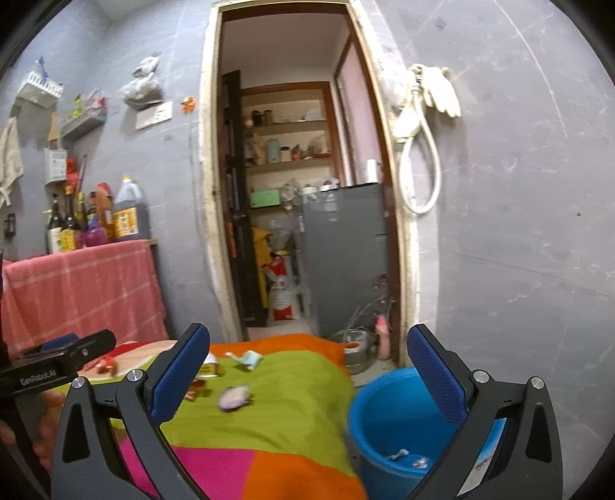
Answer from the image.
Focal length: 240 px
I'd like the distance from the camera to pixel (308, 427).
approx. 0.202 m

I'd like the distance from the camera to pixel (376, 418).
approx. 0.372 m

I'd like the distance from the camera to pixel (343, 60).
approx. 1.408 m

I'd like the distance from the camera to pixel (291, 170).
approx. 2.036 m

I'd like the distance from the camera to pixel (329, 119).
approx. 1.883 m

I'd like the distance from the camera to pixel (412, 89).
approx. 0.589 m

